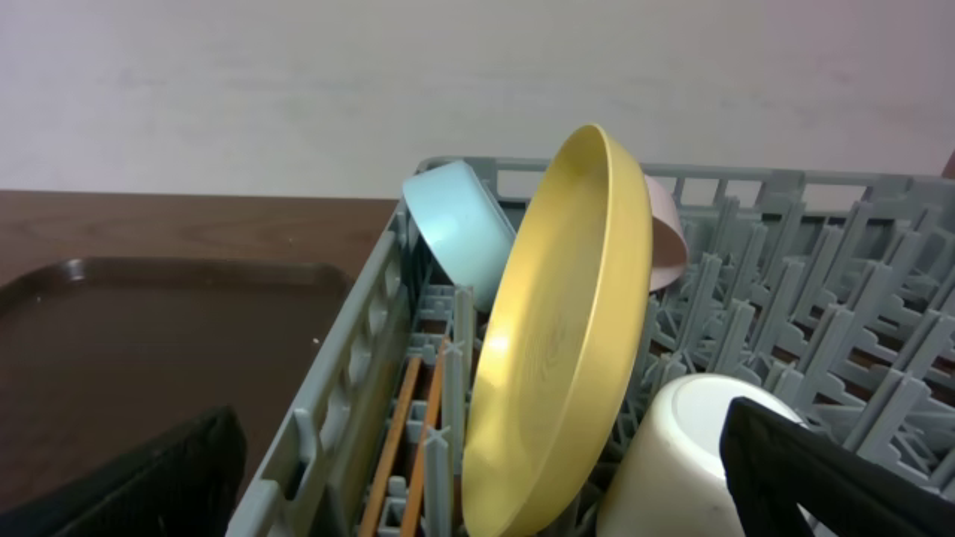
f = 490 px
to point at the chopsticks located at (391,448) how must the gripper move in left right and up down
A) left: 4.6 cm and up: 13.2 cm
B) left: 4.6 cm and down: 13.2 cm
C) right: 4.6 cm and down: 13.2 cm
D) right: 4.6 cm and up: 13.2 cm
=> B)
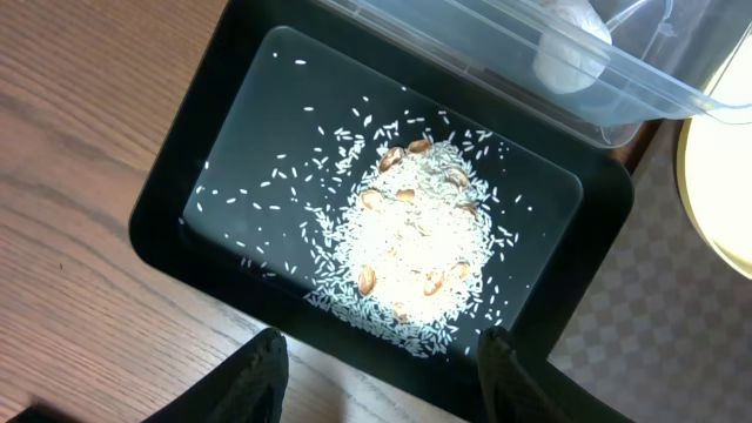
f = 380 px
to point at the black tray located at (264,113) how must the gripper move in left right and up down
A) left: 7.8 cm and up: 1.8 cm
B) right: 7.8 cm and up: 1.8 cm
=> A)
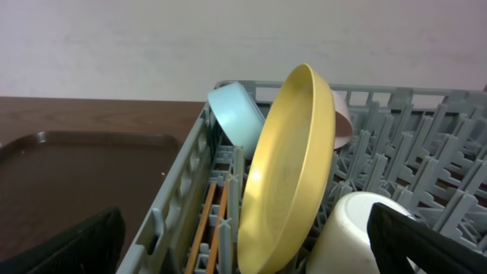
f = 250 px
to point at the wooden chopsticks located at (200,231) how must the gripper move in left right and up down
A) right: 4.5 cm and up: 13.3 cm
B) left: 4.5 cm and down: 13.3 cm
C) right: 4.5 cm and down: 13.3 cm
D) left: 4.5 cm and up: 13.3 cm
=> B)
